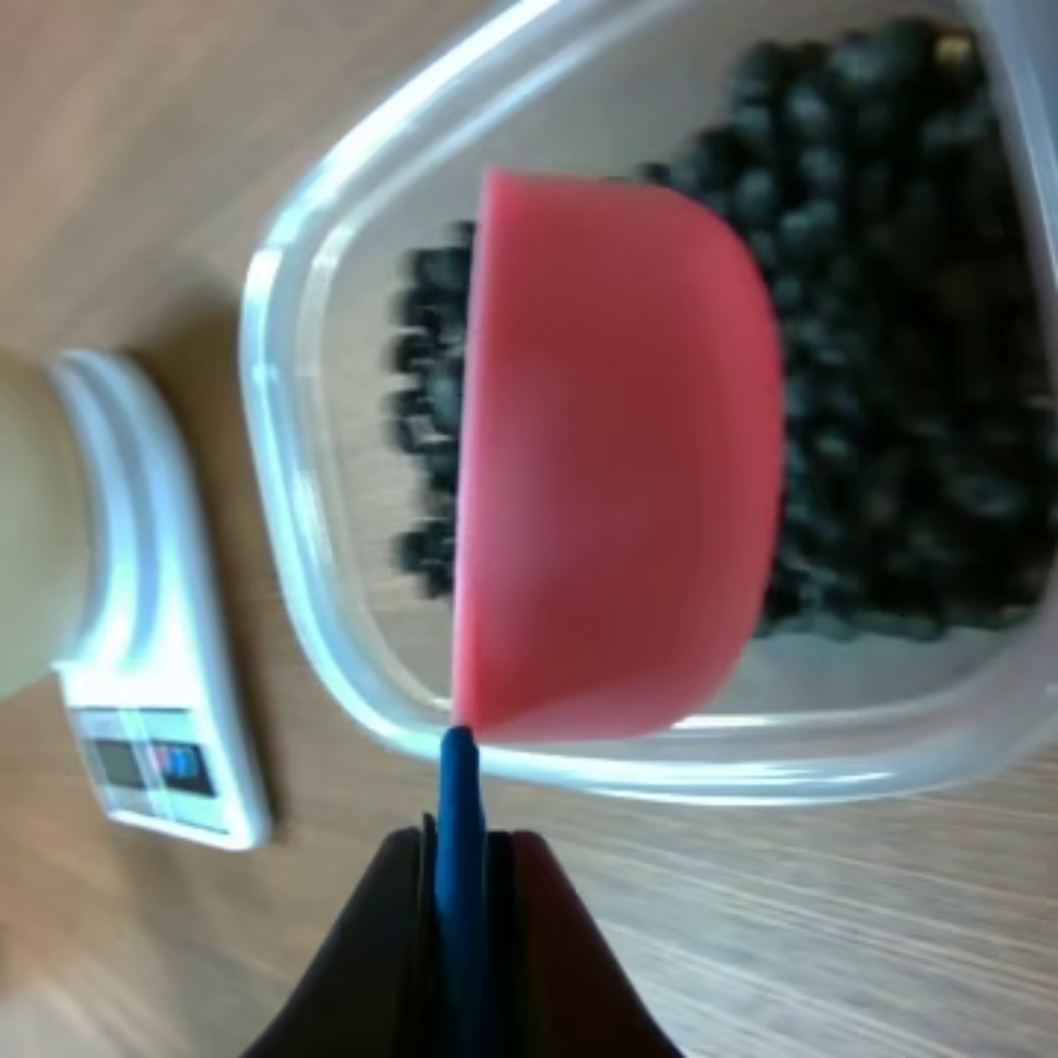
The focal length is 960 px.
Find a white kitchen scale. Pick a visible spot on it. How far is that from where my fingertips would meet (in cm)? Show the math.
Where the fingertips would meet: pixel (470, 877), depth ≈ 9.5 cm
White kitchen scale: pixel (145, 677), depth ≈ 40.5 cm
Forward = object depth - fingertip depth = 40.5 - 9.5 = 31.0 cm
Right of the fingertips ≈ -13.9 cm
Down from the fingertips ≈ 2.9 cm
Straight-line distance = sqrt(forward^2 + right^2 + down^2) = sqrt(31.0^2 + (-13.9)^2 + 2.9^2) = 34.1 cm
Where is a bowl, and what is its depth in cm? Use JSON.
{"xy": [577, 86], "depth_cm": 15.1}
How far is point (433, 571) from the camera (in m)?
0.20
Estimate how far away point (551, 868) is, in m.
0.08
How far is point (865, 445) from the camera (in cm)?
14.0
